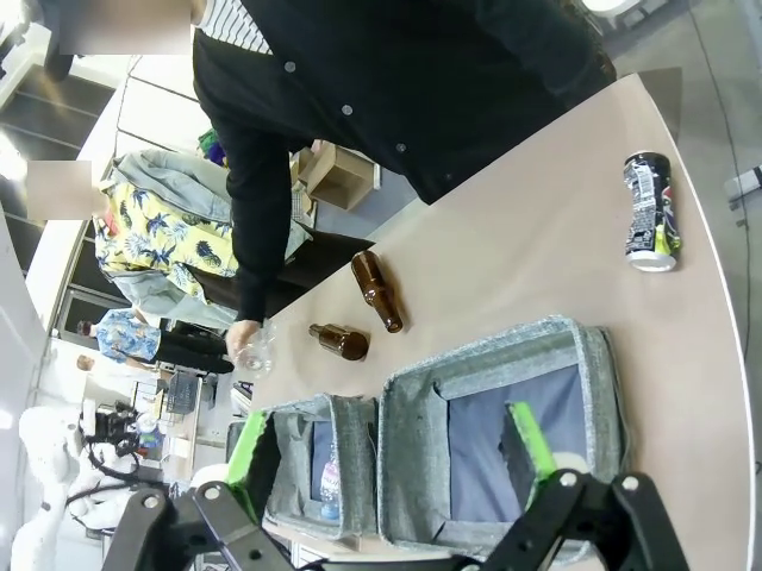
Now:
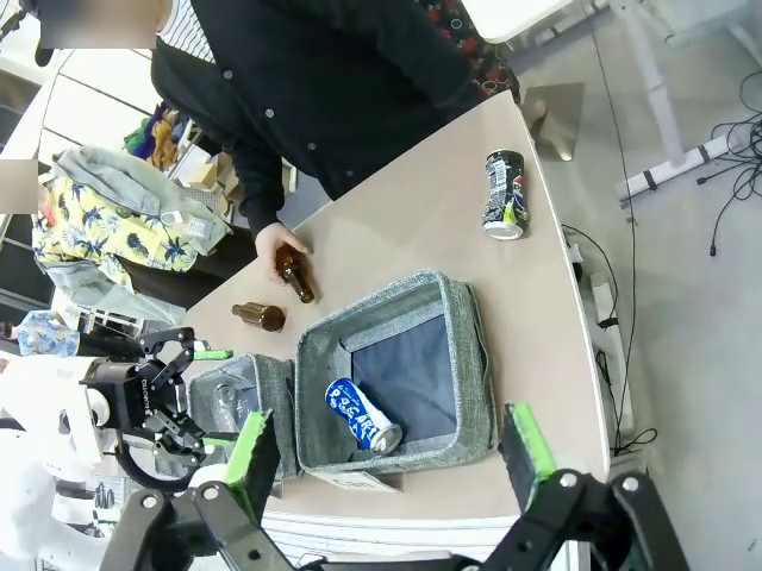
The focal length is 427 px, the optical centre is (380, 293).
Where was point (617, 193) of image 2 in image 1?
[726, 193]
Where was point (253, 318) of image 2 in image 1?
[331, 343]
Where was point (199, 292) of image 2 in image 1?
[277, 303]
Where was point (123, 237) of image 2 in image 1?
[192, 245]
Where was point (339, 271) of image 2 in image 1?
[434, 296]
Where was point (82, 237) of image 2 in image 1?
[147, 246]
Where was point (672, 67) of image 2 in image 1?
out of view
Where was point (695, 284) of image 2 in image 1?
out of view
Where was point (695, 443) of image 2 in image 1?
out of view
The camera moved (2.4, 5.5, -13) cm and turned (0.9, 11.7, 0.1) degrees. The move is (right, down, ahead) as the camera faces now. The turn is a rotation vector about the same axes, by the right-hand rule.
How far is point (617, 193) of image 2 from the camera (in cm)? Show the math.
In image 1: (726, 193)
Lens distortion: too large to triangulate
Estimated depth ~ 127.2 cm
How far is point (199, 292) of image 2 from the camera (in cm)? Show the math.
In image 1: (277, 303)
Lens distortion: too large to triangulate
Estimated depth ~ 137.9 cm
